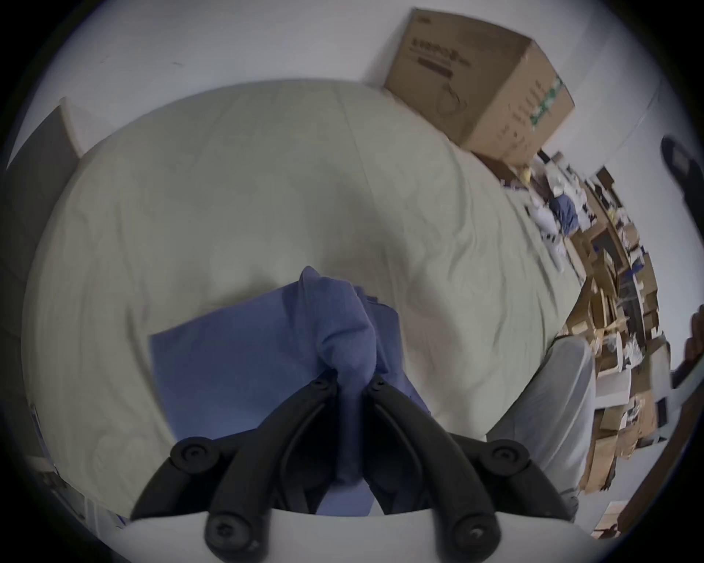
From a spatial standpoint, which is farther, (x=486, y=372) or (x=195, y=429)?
(x=486, y=372)

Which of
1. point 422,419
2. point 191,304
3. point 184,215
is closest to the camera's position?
point 422,419

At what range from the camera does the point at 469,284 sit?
0.281 m

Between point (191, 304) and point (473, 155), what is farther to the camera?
point (473, 155)

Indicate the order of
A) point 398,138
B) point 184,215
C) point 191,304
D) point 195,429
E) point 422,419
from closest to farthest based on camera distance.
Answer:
point 422,419 < point 195,429 < point 191,304 < point 184,215 < point 398,138

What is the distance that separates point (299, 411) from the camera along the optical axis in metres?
0.070

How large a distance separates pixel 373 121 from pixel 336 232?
1.330 feet

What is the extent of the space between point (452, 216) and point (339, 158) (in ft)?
0.742

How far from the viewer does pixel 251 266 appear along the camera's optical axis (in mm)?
215

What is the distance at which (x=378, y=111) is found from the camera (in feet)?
1.602

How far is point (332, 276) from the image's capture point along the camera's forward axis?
9.16 inches

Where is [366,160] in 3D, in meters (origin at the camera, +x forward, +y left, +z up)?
(0.344, -0.027, 0.226)

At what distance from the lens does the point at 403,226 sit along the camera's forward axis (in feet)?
0.956

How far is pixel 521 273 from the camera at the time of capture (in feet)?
1.102

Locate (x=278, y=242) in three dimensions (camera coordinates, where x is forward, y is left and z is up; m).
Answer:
(0.234, 0.088, 0.047)

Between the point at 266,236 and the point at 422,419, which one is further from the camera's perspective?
the point at 266,236

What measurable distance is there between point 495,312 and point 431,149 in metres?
0.421

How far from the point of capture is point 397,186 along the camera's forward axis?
1.084 ft

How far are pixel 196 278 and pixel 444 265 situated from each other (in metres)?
0.321

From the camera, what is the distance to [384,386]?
0.088 meters

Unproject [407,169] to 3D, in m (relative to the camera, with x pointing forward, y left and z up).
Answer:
(0.363, -0.107, 0.221)

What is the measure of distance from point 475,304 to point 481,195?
303 mm

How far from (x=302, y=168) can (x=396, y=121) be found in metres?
0.398
